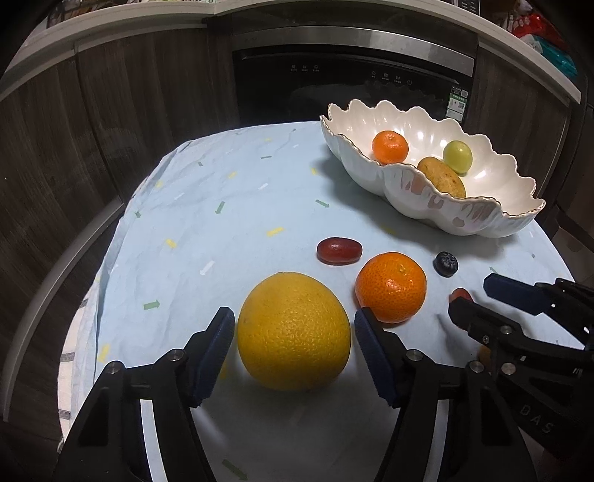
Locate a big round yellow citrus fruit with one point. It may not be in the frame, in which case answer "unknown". 293,329
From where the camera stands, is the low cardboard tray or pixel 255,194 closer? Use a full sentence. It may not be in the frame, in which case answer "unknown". unknown
